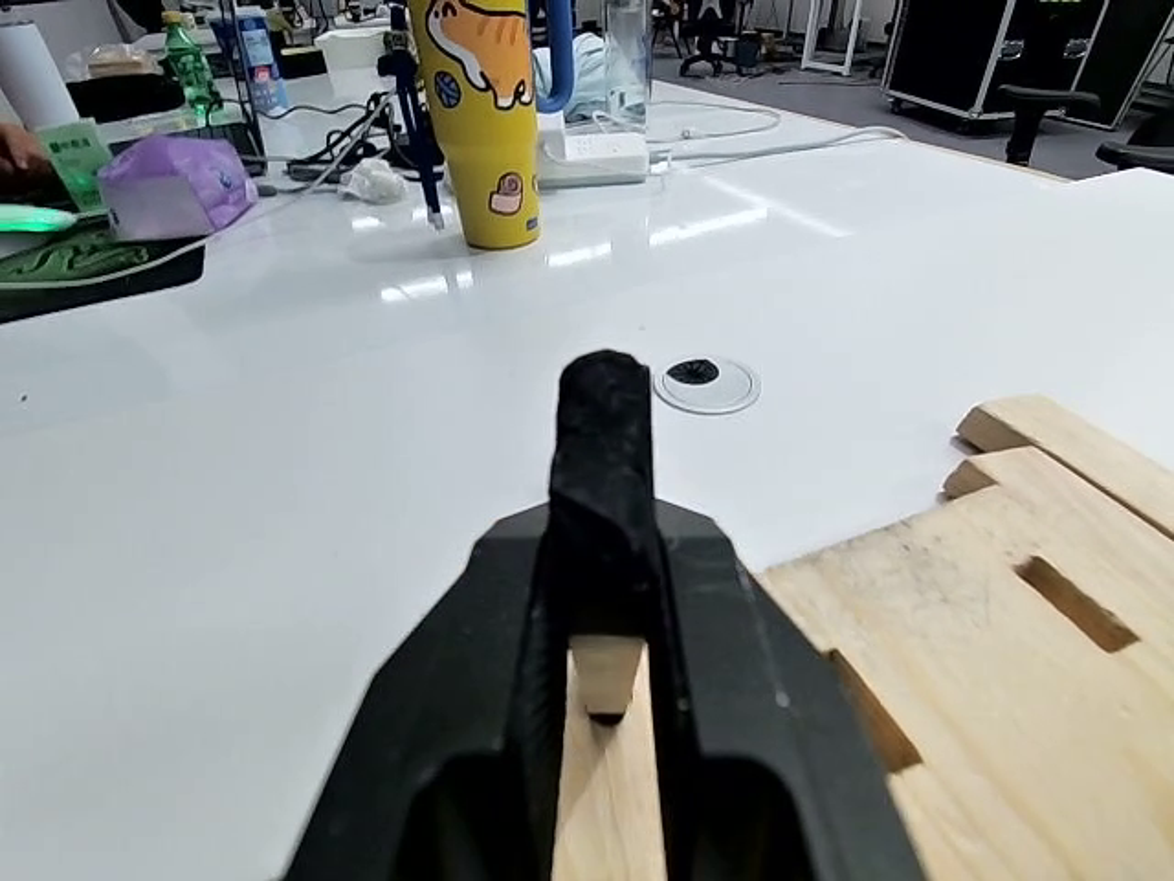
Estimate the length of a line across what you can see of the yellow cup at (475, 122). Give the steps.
True span ≈ 7.5 cm
Edge pixels: (436, 126), (536, 116)
Apparent span = √((536 − 436)² + (126 − 116)²) = 100 px
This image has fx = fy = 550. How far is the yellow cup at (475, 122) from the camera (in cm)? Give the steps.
Depth = focal length × true span ÷ apparent span = 550 × 7.5 ÷ 100 = 41.2 cm
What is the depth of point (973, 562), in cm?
18.0
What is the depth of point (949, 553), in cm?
18.3
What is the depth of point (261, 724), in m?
0.175
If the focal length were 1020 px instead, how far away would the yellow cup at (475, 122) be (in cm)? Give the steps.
Depth = focal length × true span ÷ apparent span = 1020 × 7.5 ÷ 100 = 76.5 cm
